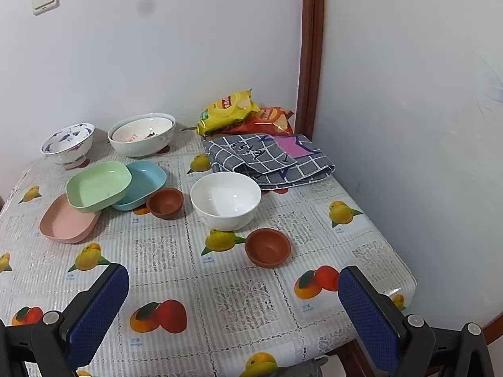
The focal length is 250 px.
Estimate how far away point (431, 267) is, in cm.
39.6
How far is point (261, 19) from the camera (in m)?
0.61
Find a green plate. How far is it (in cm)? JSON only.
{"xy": [100, 186], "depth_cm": 47.2}
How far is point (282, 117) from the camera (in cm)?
64.6
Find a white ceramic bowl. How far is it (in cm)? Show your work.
Pixel: (225, 199)
Edges: (191, 201), (259, 201)
Apparent span = 259 − 191 = 68 px
Actual span ≈ 11.7 cm
Distance from the camera = focal length × actual span / apparent span = 250 × 11.7 / 68 = 43.0 cm
